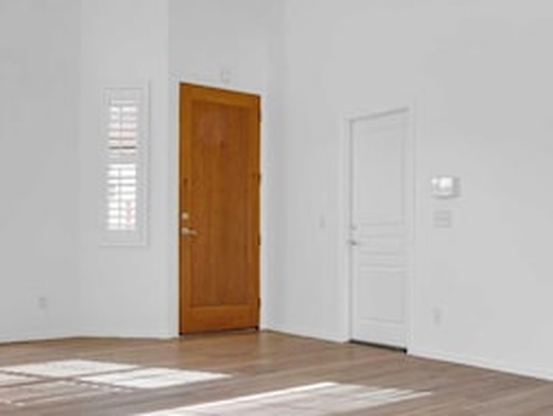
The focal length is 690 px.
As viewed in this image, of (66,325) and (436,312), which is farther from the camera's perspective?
(66,325)

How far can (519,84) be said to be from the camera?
4.98m

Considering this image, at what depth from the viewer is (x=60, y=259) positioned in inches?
278

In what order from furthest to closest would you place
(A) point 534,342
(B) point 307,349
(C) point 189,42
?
(C) point 189,42 > (B) point 307,349 > (A) point 534,342

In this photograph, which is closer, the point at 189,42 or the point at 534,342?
the point at 534,342

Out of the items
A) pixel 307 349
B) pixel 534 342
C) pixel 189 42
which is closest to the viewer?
pixel 534 342

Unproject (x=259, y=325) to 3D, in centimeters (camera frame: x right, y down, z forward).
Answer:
(-17, 128, 750)

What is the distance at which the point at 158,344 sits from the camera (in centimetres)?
651

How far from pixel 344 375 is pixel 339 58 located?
3.25 meters

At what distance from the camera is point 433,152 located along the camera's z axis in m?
5.64

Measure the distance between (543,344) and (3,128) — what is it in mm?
5181

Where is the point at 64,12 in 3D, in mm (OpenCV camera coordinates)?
(-2052, -1918, 7230)

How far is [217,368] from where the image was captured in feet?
17.2

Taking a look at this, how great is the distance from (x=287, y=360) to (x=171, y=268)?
6.18ft

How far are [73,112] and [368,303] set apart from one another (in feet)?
11.5

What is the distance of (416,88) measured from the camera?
5.87m

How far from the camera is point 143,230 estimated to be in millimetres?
7007

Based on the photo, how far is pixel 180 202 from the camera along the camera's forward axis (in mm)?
7063

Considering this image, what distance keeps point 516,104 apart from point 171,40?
3.60 meters

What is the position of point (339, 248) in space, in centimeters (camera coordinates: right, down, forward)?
(63, 40, 661)

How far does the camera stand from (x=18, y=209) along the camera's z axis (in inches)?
270

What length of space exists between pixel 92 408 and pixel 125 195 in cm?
332

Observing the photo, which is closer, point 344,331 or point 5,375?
point 5,375
